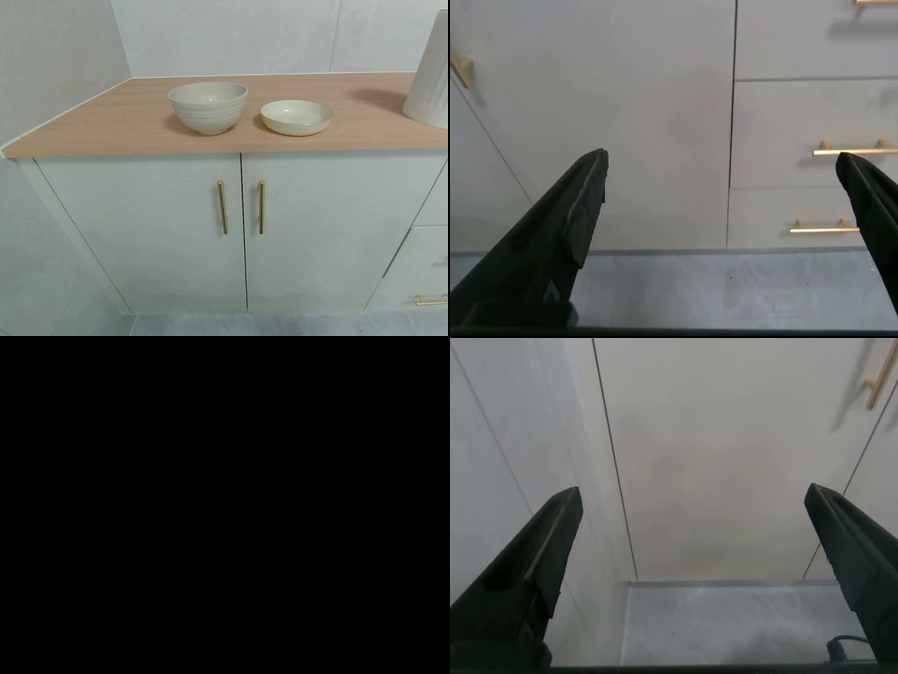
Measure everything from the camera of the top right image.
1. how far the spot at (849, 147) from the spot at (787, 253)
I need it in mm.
Estimated: 377 millimetres.
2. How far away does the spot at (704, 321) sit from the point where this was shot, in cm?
Roughly 69.0 centimetres.
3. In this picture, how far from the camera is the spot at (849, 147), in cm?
I'd estimate 45.8 centimetres.
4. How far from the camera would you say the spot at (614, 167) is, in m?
Its depth is about 0.523 metres.
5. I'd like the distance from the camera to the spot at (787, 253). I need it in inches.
Its depth is about 29.3 inches.
